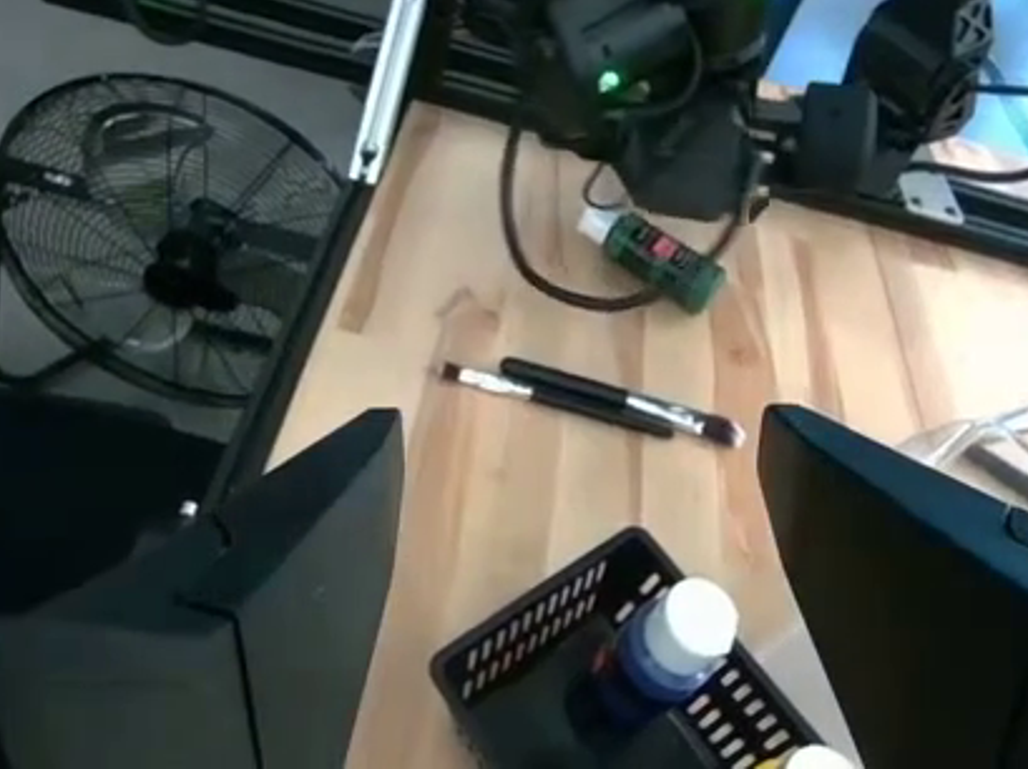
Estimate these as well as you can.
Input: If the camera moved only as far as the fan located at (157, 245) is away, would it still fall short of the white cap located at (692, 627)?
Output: No.
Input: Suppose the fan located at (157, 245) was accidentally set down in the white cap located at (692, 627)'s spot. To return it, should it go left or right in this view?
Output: Left.
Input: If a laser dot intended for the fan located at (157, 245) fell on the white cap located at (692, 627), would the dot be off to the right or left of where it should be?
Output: Right.
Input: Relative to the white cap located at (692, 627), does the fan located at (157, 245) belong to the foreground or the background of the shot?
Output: The background.
